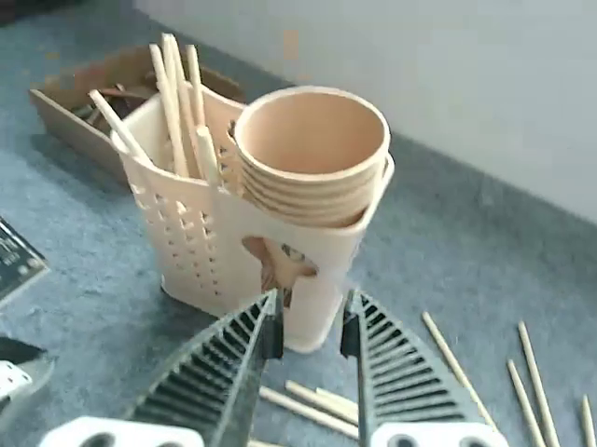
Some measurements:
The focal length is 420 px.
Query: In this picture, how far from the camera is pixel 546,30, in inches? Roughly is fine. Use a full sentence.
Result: Pixel 546,30 sits 14 inches from the camera.
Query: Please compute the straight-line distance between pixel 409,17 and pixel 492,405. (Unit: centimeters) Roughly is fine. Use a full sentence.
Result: Pixel 492,405 lies at a distance from pixel 409,17 of about 36 centimeters.
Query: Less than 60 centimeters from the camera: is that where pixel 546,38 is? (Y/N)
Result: Y
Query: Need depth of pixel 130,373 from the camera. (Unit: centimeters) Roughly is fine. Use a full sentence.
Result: The camera sees pixel 130,373 at a depth of 29 centimeters.
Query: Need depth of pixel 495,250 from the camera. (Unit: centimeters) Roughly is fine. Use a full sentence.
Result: From where the picture was taken, pixel 495,250 is about 41 centimeters away.
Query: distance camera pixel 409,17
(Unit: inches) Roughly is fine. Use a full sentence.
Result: The depth of pixel 409,17 is 17 inches.
